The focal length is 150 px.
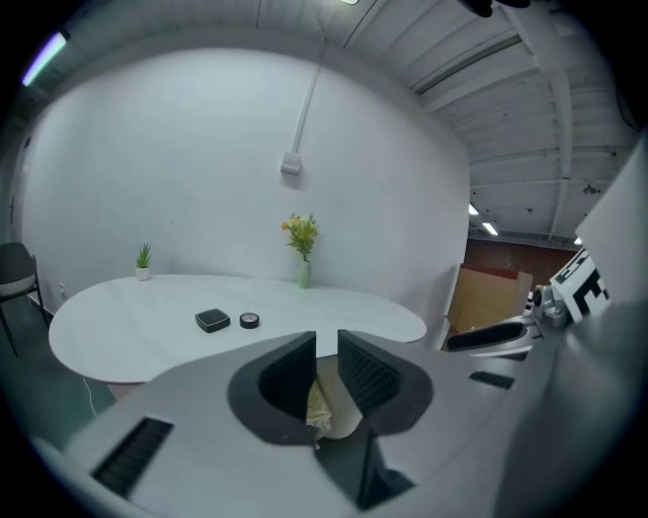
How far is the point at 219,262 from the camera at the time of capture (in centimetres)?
61.5

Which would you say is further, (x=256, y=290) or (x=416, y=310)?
(x=416, y=310)

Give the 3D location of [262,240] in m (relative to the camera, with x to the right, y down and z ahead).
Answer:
(-0.286, -0.084, 0.668)

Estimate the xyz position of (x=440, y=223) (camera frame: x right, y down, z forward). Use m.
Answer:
(1.011, -0.312, 1.130)

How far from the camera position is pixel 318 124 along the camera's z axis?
0.648 meters

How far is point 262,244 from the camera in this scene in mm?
671

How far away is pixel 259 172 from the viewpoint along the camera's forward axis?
23.85 inches

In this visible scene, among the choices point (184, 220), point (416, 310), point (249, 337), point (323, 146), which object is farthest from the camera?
point (416, 310)

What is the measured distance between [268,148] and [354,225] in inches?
22.95

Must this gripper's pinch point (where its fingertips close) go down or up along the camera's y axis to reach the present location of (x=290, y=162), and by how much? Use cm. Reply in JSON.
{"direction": "up", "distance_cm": 49.0}

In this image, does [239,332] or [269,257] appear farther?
[269,257]

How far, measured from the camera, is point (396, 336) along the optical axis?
1.285 feet

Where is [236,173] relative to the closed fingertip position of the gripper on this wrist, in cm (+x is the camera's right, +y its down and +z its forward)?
(-40.2, -43.3, 46.1)

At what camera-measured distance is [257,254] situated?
2.199 feet

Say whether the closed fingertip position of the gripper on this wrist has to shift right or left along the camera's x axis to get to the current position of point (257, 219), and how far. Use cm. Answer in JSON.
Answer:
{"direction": "left", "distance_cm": 31.2}

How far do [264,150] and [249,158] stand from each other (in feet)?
0.262

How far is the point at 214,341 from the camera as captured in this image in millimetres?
255

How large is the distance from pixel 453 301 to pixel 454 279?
248 mm

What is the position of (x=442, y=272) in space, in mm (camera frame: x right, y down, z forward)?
(1075, 128, 1190)

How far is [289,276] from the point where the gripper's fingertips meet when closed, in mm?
654

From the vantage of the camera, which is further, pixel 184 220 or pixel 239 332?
pixel 184 220

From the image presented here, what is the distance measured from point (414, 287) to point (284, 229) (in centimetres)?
112.9

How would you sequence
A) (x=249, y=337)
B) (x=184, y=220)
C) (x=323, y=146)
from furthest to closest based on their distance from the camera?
1. (x=323, y=146)
2. (x=184, y=220)
3. (x=249, y=337)

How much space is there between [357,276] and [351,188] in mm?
501

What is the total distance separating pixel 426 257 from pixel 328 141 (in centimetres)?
113.0

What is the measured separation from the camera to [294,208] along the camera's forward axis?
2.276 ft

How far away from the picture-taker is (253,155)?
0.579 meters
